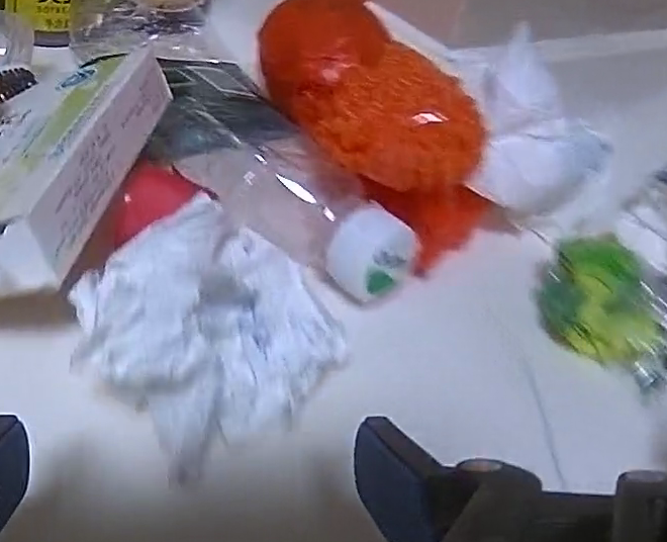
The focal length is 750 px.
How far does pixel x=28, y=305 lie from the point of view of this shot? Roughly is fine. About 24 centimeters
How far does pixel x=663, y=197 lie from the point of view of this shot? Roughly is fine. About 35 centimeters
How far does pixel x=48, y=389 lie from the point of view of this shot? Roughly is fine. About 22 centimeters
How far does pixel x=144, y=331 lie from the point of view of this shot? Roughly is fine. About 18 centimeters
How far does pixel x=130, y=69 lie from the point of view of this shot? Roughly is fine. About 27 centimeters
